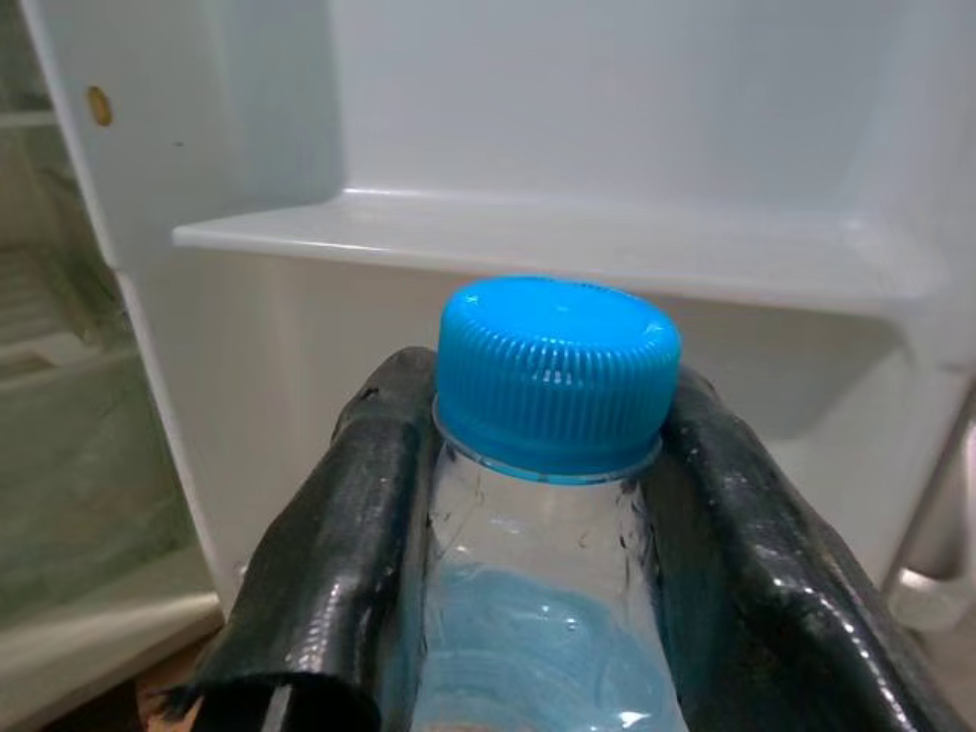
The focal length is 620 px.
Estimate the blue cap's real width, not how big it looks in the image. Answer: 0.028 meters
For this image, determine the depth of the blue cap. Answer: 0.064 meters
